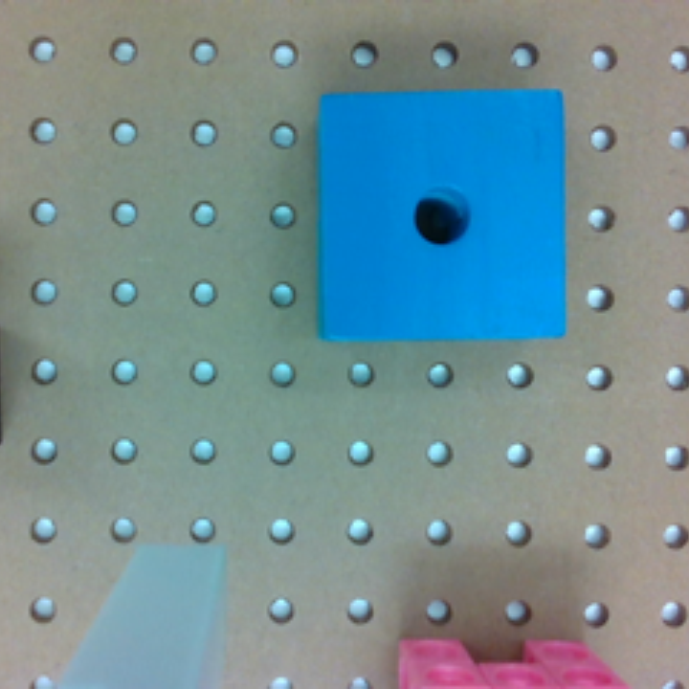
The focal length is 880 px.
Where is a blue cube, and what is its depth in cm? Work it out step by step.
Location: (443, 248)
Endpoints: (320, 215), (564, 215)
Apparent size = 564 - 320 = 244 px
Real size ~ 6.9 cm
Distance from the camera = focal length * real size / apparent size = 880 * 6.9 / 244 = 24.9 cm
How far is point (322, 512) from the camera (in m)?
0.284
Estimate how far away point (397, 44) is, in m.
0.282
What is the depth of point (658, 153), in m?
0.284
